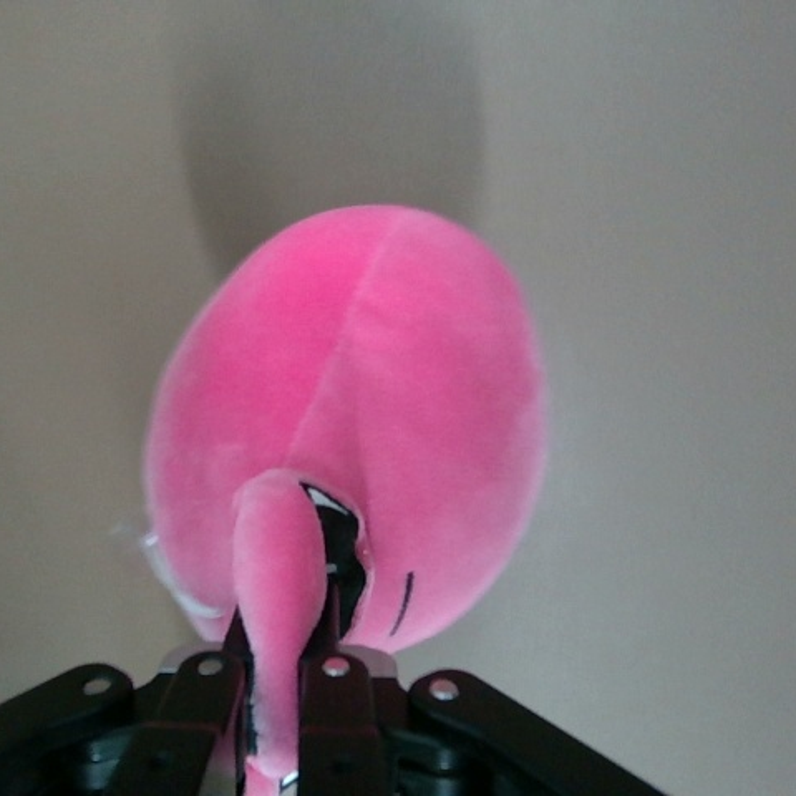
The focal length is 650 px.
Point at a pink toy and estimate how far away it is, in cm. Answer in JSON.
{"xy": [355, 380], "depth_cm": 17.8}
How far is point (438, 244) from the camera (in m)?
0.21
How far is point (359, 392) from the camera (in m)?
0.18
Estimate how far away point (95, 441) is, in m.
0.45
